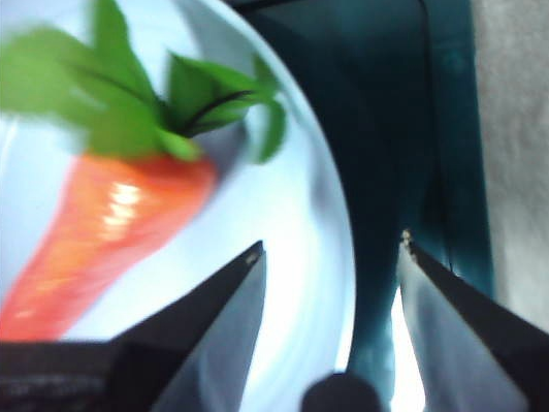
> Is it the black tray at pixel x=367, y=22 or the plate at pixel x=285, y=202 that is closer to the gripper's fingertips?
The plate.
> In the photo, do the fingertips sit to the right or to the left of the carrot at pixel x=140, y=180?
Right.
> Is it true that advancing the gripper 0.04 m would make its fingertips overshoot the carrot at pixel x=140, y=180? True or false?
True.
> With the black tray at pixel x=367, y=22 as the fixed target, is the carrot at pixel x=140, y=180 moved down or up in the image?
Up.
